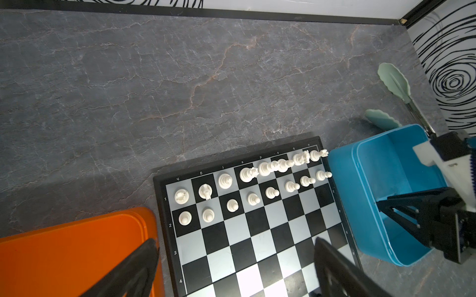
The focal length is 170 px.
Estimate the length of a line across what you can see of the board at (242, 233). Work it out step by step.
Physical size ≈ 27.8 cm
Edge pixels: (166, 252), (343, 209)
Size in pixels = √((343 - 166)² + (252 - 209)²) = 182 px
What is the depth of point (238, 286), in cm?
21.8
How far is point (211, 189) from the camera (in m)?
0.227
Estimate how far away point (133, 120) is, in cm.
24.1
